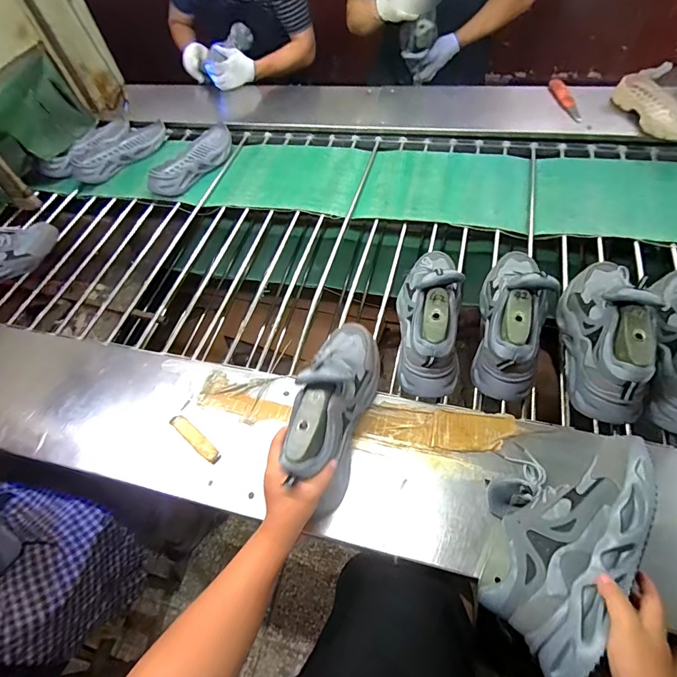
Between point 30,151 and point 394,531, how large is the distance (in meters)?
1.562

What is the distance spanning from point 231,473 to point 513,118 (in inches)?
50.09

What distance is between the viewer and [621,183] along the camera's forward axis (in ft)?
3.406

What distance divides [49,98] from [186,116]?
469 millimetres

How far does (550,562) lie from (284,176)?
3.692 feet

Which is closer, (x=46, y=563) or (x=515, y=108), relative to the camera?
(x=46, y=563)

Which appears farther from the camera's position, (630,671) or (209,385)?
(209,385)

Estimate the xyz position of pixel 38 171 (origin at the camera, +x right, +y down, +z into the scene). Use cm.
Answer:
(-98.6, -54.9, 133.0)

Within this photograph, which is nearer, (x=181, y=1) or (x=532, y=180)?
(x=532, y=180)

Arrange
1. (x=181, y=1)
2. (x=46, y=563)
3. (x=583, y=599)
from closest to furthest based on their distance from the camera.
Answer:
1. (x=583, y=599)
2. (x=46, y=563)
3. (x=181, y=1)

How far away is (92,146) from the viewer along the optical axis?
1373mm

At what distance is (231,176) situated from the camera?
4.047ft

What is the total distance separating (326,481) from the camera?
0.545 meters

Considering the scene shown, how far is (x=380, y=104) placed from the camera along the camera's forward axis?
1.345 meters

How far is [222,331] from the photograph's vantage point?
1333mm

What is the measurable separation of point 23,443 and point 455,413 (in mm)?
787

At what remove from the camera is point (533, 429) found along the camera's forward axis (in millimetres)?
635

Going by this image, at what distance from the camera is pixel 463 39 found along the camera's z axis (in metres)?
1.469

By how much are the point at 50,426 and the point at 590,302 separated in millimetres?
1013

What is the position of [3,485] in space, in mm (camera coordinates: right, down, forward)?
(-727, 321, 878)

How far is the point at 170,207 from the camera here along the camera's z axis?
3.842 feet

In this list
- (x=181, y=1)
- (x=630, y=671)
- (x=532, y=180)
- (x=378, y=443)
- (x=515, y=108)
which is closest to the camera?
(x=630, y=671)

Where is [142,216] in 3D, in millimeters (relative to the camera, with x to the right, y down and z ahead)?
(-587, -364, 1209)
